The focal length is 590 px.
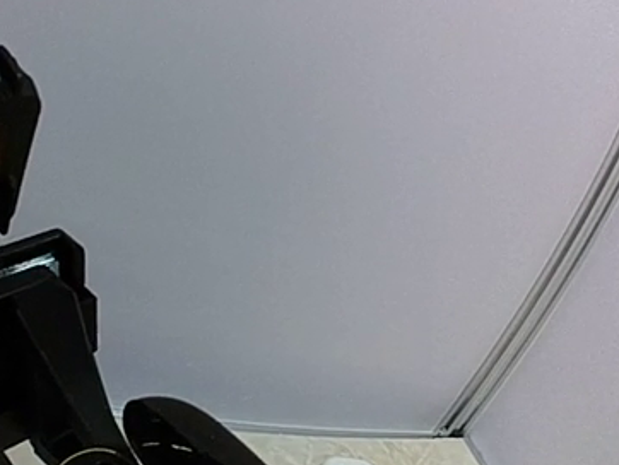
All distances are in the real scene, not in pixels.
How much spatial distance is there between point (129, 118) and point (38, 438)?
0.35m

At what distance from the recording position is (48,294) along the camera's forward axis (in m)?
0.16

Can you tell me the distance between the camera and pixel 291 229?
578 mm

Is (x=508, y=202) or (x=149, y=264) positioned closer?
(x=149, y=264)

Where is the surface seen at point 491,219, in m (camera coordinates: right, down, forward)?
(0.216, -0.014, 0.670)

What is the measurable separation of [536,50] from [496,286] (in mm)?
302

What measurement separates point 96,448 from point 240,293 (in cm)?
47.1

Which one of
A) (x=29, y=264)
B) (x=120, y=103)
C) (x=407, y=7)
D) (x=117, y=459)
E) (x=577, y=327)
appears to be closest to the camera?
(x=117, y=459)

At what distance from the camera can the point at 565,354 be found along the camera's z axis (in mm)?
710

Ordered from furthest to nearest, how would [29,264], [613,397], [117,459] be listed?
[613,397]
[29,264]
[117,459]

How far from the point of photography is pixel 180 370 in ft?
2.03

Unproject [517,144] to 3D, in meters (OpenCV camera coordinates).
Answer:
(0.237, -0.096, 0.630)

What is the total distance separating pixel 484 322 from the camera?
756 millimetres

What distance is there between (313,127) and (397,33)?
118 mm

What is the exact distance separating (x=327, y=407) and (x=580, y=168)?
441 millimetres

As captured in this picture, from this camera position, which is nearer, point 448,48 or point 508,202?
point 448,48

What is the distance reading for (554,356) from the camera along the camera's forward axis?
72.4 centimetres

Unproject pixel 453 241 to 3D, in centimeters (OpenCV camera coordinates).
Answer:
(16.8, 1.1, 66.5)

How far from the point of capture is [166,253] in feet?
1.78

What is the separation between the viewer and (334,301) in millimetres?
645

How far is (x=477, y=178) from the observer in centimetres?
63.2

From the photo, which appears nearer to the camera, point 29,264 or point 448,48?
point 29,264

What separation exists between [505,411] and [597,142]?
38.0 centimetres
